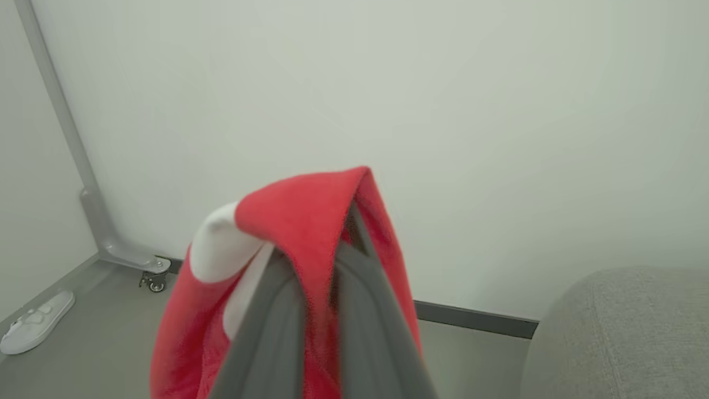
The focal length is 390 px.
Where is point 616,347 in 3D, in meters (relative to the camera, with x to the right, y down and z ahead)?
(0.206, 0.117, 0.341)

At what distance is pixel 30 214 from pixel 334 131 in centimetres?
62.1

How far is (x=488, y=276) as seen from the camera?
687mm

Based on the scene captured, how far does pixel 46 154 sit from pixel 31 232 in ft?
0.513

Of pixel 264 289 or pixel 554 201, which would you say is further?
pixel 554 201

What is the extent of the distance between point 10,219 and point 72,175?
15.1cm

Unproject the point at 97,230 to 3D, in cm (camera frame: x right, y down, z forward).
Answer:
(-58.6, 7.3, 83.7)

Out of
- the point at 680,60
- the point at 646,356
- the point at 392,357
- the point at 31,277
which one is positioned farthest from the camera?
the point at 31,277

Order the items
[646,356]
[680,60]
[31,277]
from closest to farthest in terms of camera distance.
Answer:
[646,356], [680,60], [31,277]

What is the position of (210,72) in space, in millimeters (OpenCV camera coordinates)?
(-238, -211, 623)

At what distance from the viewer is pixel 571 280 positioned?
0.653 meters

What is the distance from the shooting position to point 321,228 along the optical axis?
0.083 meters

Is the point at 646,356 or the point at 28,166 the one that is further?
the point at 28,166

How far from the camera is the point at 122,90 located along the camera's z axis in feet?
2.257

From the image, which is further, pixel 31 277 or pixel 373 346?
pixel 31 277

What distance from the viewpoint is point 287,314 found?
0.232 ft

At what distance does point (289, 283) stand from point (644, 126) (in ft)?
1.890

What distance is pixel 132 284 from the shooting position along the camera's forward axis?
2.870 feet

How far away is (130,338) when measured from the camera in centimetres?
74.1

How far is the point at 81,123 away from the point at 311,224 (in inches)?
35.00

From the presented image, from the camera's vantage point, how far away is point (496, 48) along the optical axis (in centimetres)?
50.9

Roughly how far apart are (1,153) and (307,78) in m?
0.577

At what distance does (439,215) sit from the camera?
651mm
